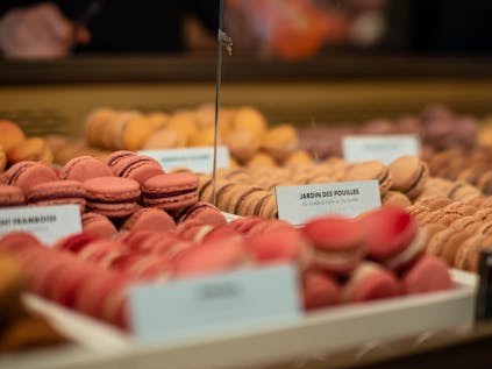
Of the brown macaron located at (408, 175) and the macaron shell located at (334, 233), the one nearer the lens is the macaron shell.
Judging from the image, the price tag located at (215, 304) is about 3.9 inches long.
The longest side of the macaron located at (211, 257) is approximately 1.8 inches.
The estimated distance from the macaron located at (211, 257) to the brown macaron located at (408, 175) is 16.9 inches.
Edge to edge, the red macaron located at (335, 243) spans 1.6 inches.
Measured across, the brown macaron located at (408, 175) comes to 1.5 inches.
